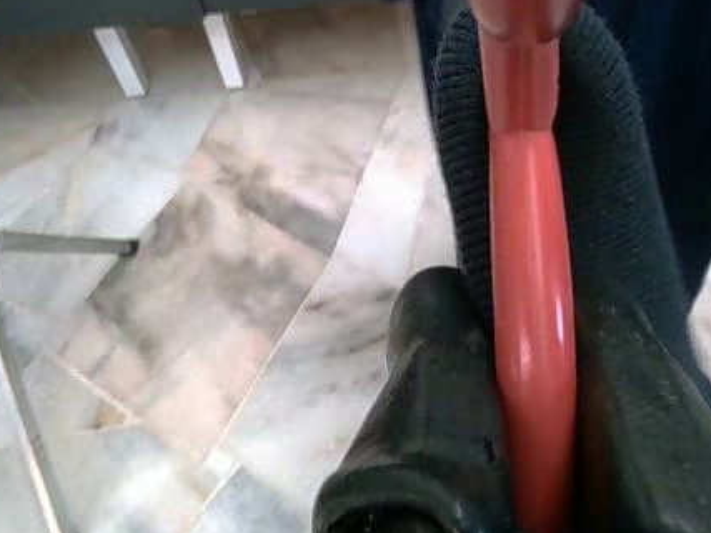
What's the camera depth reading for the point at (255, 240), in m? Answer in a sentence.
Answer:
The z-distance from the camera to the point at (255, 240) is 1.06 m.
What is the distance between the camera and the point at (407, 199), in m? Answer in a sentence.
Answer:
From where the picture was taken, the point at (407, 199) is about 1.07 m away.
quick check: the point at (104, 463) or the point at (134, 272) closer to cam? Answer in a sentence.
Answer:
Depth-wise, of the point at (104, 463) and the point at (134, 272), the nearer is the point at (104, 463).
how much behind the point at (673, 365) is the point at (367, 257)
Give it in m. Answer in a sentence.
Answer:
The point at (367, 257) sits deeper in the scene than the point at (673, 365), by 0.94 m.
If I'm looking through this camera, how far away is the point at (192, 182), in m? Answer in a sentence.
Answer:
The distance between the lens and the point at (192, 182) is 1.16 m.
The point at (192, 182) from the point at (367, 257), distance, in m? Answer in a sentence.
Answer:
The point at (367, 257) lies at a distance from the point at (192, 182) of about 0.35 m.
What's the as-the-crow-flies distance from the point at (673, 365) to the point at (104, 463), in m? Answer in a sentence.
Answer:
The estimated distance from the point at (104, 463) to the point at (673, 365) is 0.91 m.
